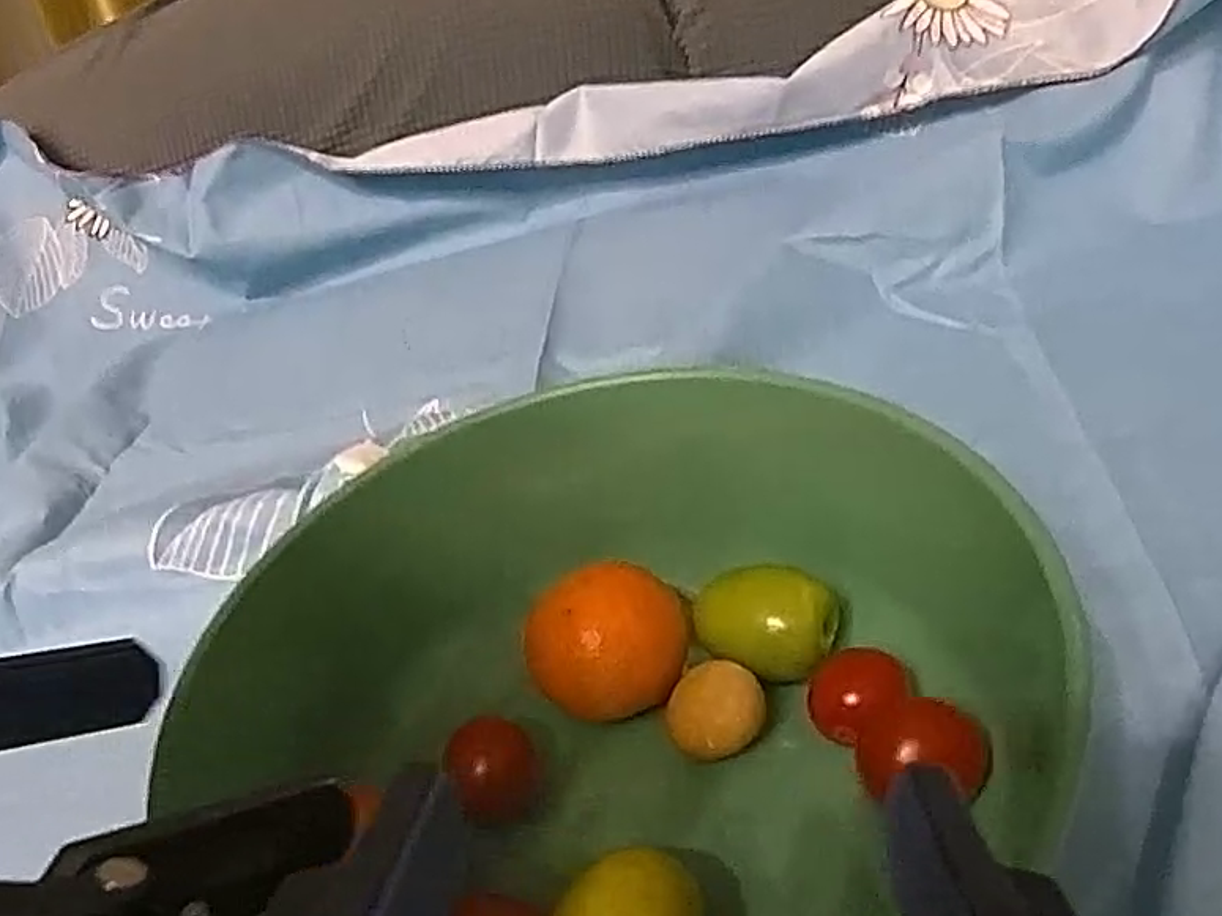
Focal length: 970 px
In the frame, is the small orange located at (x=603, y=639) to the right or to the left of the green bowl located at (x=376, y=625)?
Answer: Right.
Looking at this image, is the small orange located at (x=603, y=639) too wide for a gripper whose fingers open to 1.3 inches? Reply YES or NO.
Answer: YES.
